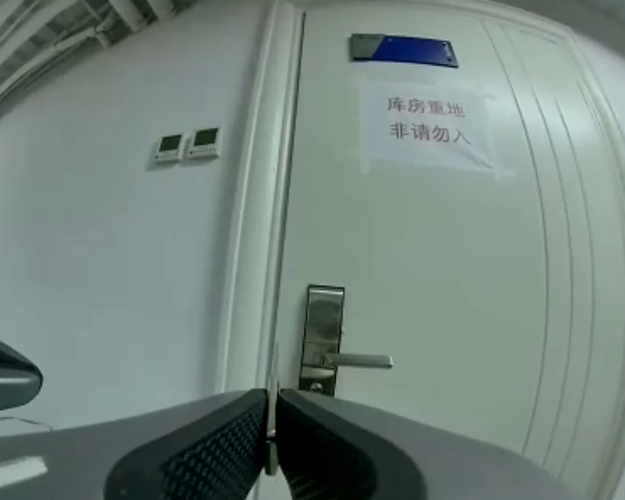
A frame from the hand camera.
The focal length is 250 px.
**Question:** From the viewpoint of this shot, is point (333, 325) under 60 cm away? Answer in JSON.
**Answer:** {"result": true}

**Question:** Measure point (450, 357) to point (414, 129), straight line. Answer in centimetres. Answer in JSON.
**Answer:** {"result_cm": 46.7}

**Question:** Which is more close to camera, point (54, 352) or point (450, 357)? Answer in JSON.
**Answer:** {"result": "point (450, 357)"}

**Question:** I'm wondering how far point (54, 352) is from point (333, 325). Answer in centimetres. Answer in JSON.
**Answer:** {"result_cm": 84.5}

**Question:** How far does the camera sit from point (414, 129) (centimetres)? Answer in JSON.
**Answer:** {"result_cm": 52.5}

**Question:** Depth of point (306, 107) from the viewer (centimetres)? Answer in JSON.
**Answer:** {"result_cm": 56.5}

